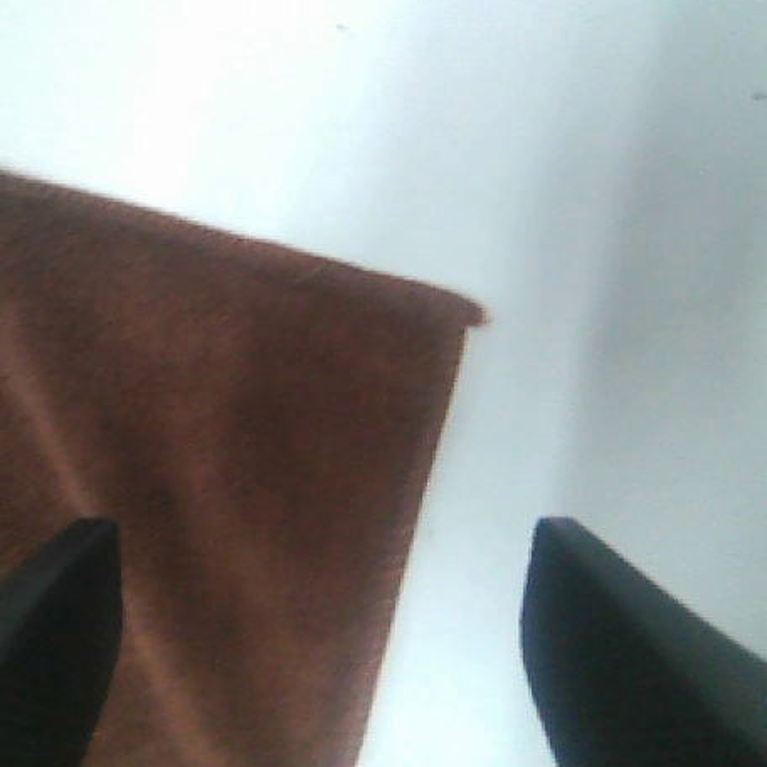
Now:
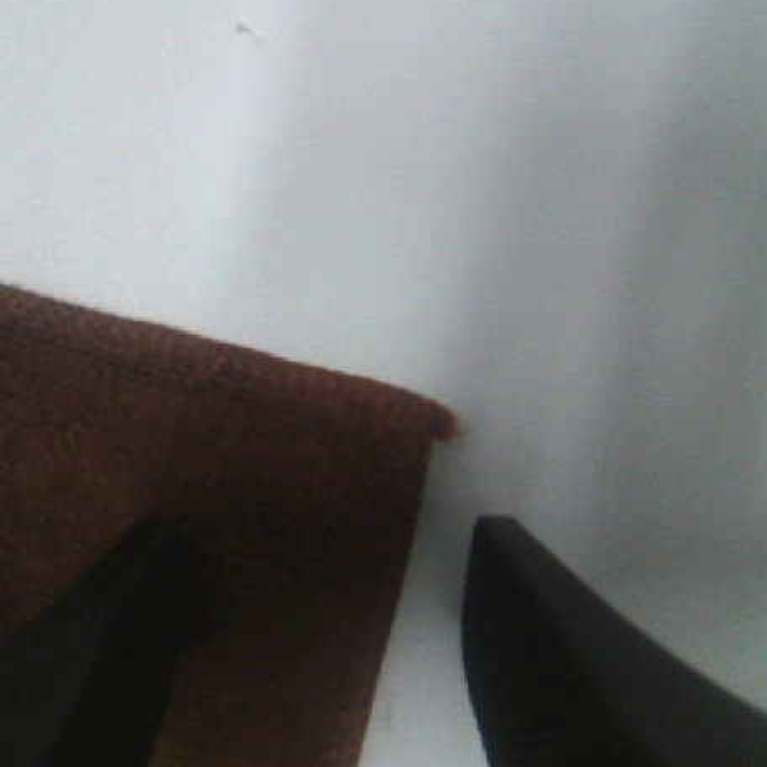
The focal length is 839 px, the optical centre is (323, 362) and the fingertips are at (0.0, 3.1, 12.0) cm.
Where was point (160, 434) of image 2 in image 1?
[273, 320]
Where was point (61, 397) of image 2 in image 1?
[205, 293]
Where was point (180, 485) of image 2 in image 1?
[285, 358]
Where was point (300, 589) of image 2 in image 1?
[370, 437]
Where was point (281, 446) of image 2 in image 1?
[358, 329]
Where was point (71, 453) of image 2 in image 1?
[211, 333]
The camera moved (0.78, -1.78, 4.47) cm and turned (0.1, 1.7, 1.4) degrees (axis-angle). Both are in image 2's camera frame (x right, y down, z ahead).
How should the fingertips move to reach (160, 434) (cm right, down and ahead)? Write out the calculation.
In image 1: (273, 320)
Lens distortion: small
Without the rotation = (273, 320) rotated by (-0.1, -1.7, -1.4) degrees = (247, 323)
Parallax in y = 323 - 434 = -111 px
Pixels from centre = 323 - 362 = -39 px
Depth = (focal length · move down - pixels from centre · move ahead) / parallax = (839 · (-1.78) - (-39) · 4.47) / (-111) = (-1493.42 - (-174.33)) / (-111) = -1319.09 / (-111) = 11.9 cm
Right of the camera = (x - centre x) · depth / focal length = (160 - 323) · 11.9 / 839 = -2.3 cm
Down from the camera = (y - centre y) · depth / focal length = (434 - 362) · 11.9 / 839 = 1.0 cm
Offset = (right, down, depth) - fingertips = (-2.3, 1.0, 11.9) - (0.0, 3.1, 12.0) = (-2.3, -2.1, -0.1) cm
Between the fingers? no
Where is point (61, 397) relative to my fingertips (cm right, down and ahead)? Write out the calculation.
In image 1: (205, 293)
Lens distortion: small
Without the rotation = (205, 293) rotated by (-0.1, -1.7, -1.4) degrees = (178, 297)
Parallax in x = 178 - 61 = 117 px
Pixels from centre = 178 - 323 = -145 px
Depth = (focal length · move right - pixels from centre · move ahead) / parallax = (839 · 0.78 - (-145) · 4.47) / 117 = (654.42 - (-648.15)) / 117 = 1302.57 / 117 = 11.1 cm
Right of the camera = (x - centre x) · depth / focal length = (61 - 323) · 11.1 / 839 = -3.5 cm
Down from the camera = (y - centre y) · depth / focal length = (397 - 362) · 11.1 / 839 = 0.5 cm
Offset = (right, down, depth) - fingertips = (-3.5, 0.5, 11.1) - (0.0, 3.1, 12.0) = (-3.5, -2.6, -0.9) cm
Between the fingers? no
